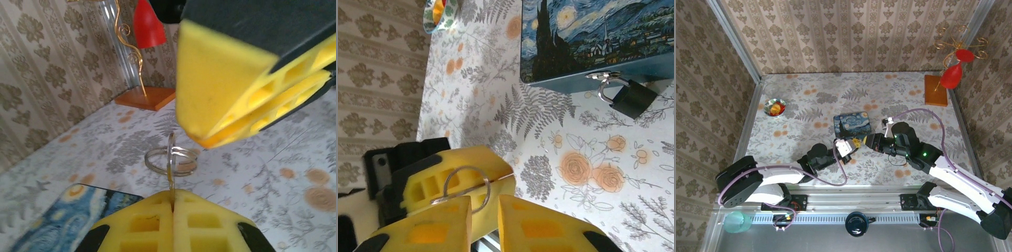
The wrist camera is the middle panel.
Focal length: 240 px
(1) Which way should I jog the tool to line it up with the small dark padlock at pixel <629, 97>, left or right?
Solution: right
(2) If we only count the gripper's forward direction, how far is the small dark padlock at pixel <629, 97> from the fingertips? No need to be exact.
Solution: 14 centimeters
